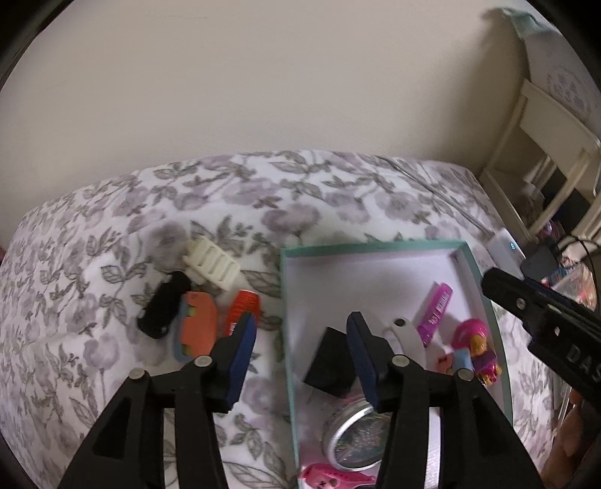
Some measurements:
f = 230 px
Question: how far is the round tin @ 353,436 from the black block @ 331,363 in real life
Measure in centimetres.
Answer: 6.3 centimetres

Question: Which is closest to the camera between the orange case @ 195,327 and the round tin @ 353,436?
Answer: the round tin

Question: Is the teal-rimmed tray @ 376,247 in front of the spot at pixel 237,359, as seen from the camera? Reply YES or NO.
Answer: NO

